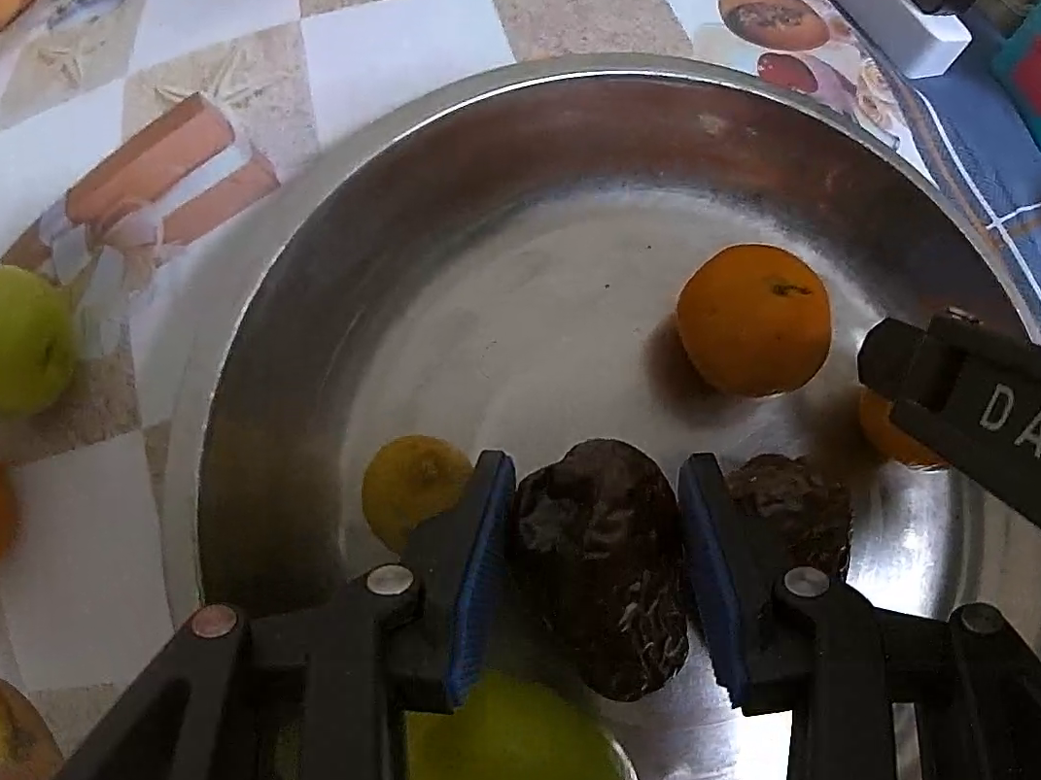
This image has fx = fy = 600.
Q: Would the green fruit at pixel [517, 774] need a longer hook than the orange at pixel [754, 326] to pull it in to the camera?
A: no
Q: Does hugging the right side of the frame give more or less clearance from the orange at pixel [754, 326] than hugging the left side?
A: less
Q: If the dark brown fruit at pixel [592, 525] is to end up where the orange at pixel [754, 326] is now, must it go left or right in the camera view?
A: right
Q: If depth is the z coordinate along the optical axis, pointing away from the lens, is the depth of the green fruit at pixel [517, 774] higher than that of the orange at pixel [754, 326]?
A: no
